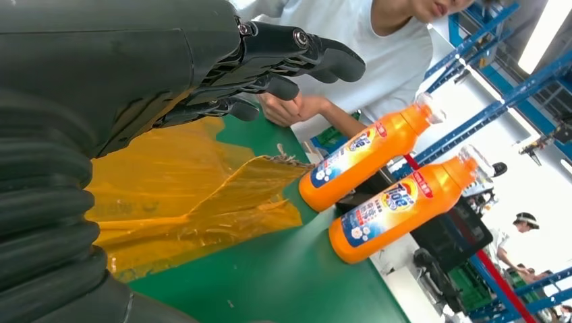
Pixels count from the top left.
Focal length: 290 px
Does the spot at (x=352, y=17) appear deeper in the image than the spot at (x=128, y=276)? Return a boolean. True
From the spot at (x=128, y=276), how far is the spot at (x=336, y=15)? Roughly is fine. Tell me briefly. Close to 768 millimetres.
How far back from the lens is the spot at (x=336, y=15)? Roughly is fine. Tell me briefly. The depth is 770 millimetres.
